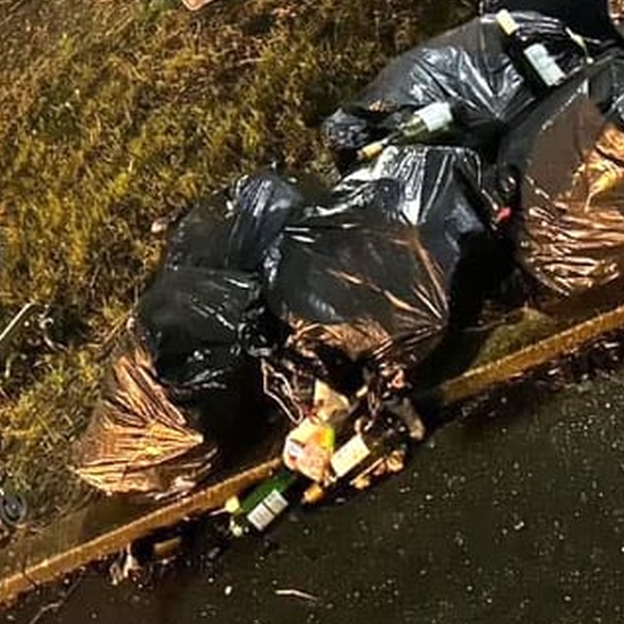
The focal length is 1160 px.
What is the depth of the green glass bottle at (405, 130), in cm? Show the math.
Opposite edges: (356, 152), (453, 112)
Actual span: about 33.5 cm
Span in the image = sqrt((453 - 356)^2 + (152 - 112)^2) = 105 px
Distance from the camera = focal length * actual span / span in the image = 1160 * 33.5 / 105 = 370.1 cm
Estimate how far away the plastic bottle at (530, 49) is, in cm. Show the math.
Opposite edges: (503, 9), (559, 84)
Actual span: about 29.9 cm
Span in the image = sqrt((559 - 503)^2 + (84 - 9)^2) = 94 px
Distance from the camera = focal length * actual span / span in the image = 1160 * 29.9 / 94 = 369.0 cm
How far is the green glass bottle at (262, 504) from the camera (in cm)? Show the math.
Opposite edges: (227, 527), (299, 484)
Actual span: about 26.8 cm
Span in the image = sqrt((299 - 227)^2 + (527 - 484)^2) = 84 px
Distance from the camera = focal length * actual span / span in the image = 1160 * 26.8 / 84 = 370.1 cm
